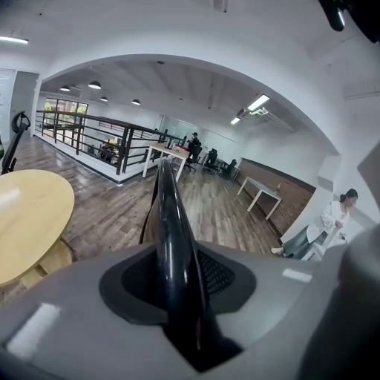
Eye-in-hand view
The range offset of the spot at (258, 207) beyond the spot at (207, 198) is 3.0 feet.
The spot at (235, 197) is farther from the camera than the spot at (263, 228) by 3.9 feet.
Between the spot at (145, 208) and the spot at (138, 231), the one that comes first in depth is the spot at (138, 231).
